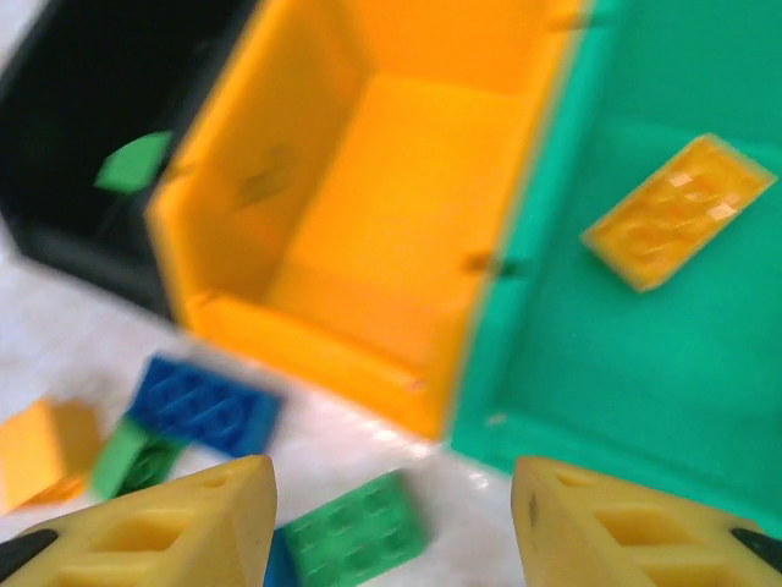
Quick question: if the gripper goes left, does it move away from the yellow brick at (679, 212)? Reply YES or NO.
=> YES
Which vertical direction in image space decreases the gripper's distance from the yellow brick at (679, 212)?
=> Up
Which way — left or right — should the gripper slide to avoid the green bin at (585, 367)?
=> Left
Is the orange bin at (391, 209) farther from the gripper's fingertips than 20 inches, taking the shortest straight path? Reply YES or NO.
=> NO
